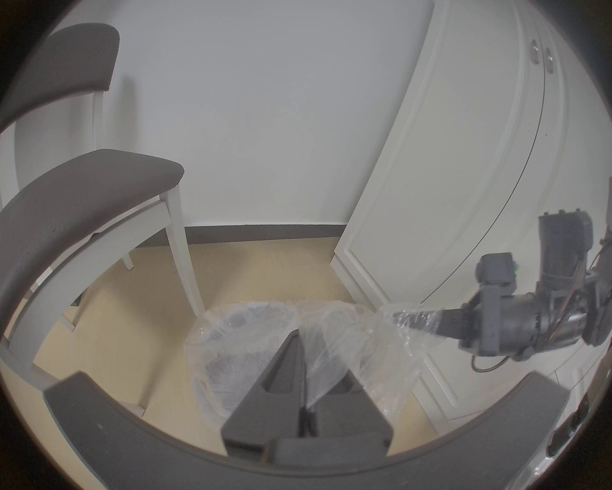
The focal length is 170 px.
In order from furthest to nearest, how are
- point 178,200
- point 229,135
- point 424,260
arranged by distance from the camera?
point 229,135
point 424,260
point 178,200

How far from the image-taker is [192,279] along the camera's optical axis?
33.5 centimetres

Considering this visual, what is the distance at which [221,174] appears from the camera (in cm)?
52.9

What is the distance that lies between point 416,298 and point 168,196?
2.025 ft

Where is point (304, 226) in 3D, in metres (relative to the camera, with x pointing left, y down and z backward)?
(0.005, -0.100, -0.871)

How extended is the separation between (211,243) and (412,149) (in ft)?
2.772

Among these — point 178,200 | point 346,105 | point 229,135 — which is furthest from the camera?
point 346,105

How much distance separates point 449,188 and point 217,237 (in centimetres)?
84.9

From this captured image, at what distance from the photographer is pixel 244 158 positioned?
530mm

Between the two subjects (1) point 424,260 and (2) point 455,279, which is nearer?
(2) point 455,279

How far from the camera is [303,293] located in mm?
635

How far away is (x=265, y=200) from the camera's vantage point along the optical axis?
0.680 metres

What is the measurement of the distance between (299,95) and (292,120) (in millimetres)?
95

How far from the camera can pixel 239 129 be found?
455 mm

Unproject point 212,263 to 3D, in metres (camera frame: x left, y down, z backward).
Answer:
(0.373, 0.074, -0.607)

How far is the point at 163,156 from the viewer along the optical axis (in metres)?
0.391

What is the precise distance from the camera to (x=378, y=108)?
571 millimetres

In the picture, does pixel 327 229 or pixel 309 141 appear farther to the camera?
pixel 327 229

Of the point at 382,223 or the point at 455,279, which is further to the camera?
the point at 382,223

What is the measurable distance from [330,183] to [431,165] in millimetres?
473

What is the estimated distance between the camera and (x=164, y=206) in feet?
0.648

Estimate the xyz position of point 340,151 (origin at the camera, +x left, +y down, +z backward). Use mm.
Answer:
(-156, -419, -664)

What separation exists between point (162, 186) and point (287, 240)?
0.714 m
